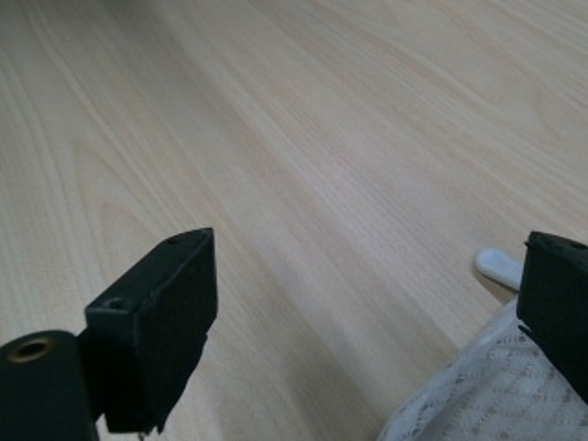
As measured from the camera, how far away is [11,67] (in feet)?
0.737

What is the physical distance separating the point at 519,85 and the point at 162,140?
0.164 metres

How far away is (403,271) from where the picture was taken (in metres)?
0.136

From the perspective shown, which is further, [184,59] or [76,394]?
[184,59]

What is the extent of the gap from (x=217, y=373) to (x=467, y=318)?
0.269 ft

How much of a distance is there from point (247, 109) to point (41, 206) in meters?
0.095

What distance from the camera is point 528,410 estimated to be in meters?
0.106

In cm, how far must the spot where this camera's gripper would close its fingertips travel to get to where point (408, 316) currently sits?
3.5

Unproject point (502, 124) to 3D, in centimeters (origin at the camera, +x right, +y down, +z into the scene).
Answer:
(9.0, -4.2, 16.4)

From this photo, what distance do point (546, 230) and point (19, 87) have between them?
0.254 meters

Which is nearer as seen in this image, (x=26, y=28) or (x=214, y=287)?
(x=214, y=287)

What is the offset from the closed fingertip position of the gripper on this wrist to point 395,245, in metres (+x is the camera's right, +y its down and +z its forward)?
(0.019, 0.000, 0.031)

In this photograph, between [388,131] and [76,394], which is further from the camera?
[388,131]

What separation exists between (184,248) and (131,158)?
0.366 feet

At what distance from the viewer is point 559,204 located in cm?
14.2

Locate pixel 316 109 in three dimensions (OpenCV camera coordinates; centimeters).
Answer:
(1.1, -5.1, 18.2)

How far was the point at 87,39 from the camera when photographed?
0.758ft

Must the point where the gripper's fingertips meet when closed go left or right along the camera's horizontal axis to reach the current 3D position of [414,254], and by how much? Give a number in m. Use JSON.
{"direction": "right", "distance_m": 0.024}

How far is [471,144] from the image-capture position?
0.161 meters

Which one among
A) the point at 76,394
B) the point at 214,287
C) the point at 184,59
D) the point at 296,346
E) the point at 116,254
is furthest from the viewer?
the point at 184,59

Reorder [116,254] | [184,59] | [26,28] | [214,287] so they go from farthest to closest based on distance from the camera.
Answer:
[26,28], [184,59], [116,254], [214,287]

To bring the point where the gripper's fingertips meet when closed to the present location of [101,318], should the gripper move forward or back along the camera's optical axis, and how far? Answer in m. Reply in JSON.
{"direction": "back", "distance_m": 0.047}

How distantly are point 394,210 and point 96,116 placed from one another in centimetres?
14.7

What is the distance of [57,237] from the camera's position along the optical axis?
16.3 centimetres

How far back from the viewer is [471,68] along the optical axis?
0.603 ft

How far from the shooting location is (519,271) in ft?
0.410

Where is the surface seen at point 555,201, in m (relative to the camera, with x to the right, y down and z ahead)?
(0.099, -0.007, 0.142)
